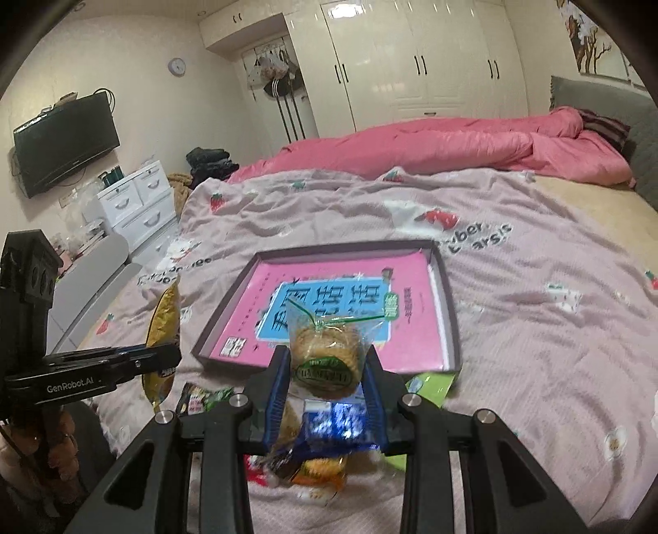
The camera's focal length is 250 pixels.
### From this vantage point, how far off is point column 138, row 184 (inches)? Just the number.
43.8

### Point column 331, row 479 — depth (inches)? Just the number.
6.3

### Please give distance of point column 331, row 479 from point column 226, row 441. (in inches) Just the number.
6.1

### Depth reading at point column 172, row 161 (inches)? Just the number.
66.8

